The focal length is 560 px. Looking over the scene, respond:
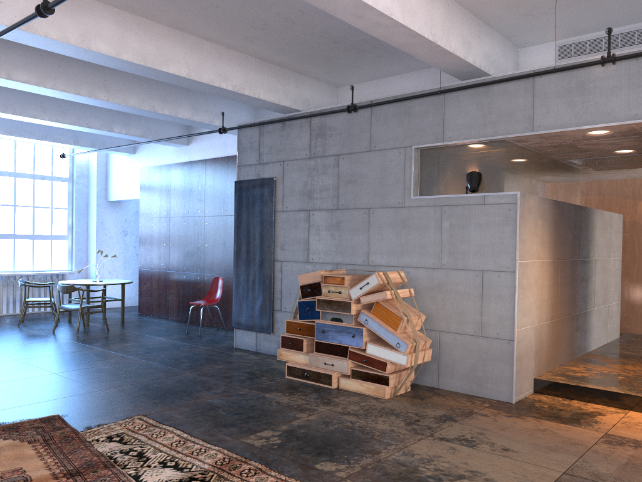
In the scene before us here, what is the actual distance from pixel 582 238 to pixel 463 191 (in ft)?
7.28

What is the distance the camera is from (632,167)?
756cm

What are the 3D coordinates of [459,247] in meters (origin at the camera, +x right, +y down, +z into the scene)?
(1.24, -0.06, 6.02)

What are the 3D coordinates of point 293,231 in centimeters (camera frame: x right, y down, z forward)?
(-70, -29, 761)

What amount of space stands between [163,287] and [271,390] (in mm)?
6195

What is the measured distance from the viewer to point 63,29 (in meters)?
5.31

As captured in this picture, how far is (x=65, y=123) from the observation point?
29.7ft

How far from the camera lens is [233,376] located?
6541 millimetres

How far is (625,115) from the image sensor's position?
4.98 metres

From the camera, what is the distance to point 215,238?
33.8 ft

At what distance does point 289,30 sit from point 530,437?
485 cm

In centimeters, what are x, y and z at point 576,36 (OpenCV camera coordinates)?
(261, -244, 626)

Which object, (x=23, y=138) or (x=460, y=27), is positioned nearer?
(x=460, y=27)

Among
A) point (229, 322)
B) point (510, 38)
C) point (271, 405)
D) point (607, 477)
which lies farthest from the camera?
point (229, 322)

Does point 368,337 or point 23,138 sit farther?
point 23,138

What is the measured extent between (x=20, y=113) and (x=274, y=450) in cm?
718

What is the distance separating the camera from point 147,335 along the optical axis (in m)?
9.32

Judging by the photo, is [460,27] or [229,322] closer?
[460,27]

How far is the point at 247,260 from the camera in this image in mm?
8150

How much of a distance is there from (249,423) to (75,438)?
1367mm

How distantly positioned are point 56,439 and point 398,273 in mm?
3538

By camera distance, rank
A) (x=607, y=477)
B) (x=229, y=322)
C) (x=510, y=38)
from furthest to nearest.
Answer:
(x=229, y=322), (x=510, y=38), (x=607, y=477)

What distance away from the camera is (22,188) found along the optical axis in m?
12.0
